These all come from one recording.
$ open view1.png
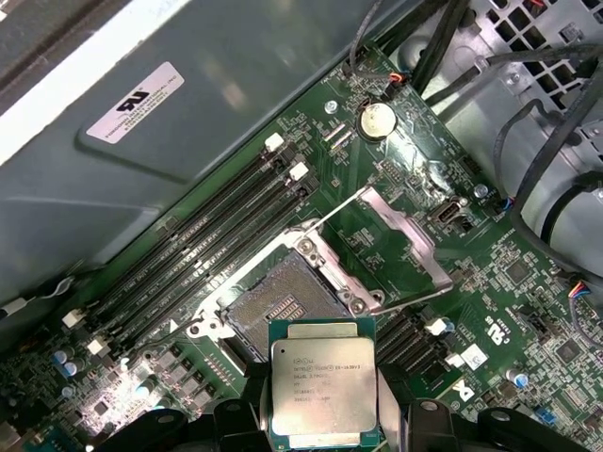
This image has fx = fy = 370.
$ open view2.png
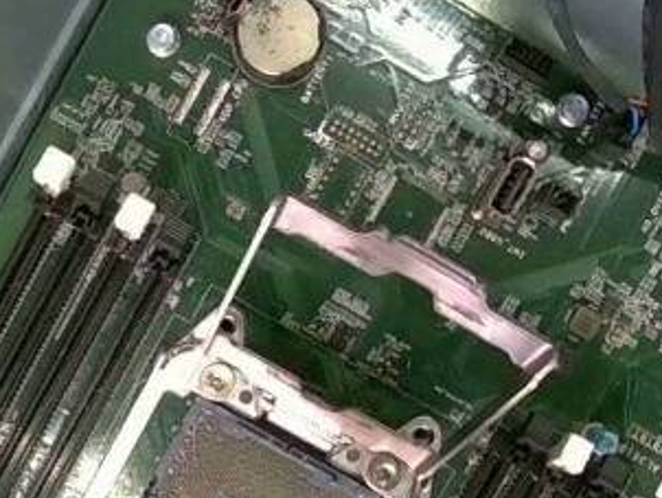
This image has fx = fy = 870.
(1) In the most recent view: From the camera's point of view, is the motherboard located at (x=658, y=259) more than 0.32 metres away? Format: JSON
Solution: {"estimate": false}
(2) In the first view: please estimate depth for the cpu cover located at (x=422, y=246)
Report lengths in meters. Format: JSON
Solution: {"estimate_m": 0.218}
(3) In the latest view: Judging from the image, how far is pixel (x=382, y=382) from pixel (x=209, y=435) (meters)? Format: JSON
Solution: {"estimate_m": 0.044}
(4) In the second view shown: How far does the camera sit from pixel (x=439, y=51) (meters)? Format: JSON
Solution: {"estimate_m": 0.218}
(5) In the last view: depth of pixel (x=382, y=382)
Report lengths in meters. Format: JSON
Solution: {"estimate_m": 0.213}
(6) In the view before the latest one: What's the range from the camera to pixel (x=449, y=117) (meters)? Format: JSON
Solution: {"estimate_m": 0.230}
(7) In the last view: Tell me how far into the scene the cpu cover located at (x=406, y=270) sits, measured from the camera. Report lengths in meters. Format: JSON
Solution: {"estimate_m": 0.211}
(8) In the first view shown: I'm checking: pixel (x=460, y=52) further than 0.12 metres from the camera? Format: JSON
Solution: {"estimate": true}
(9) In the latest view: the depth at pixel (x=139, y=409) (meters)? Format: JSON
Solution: {"estimate_m": 0.206}
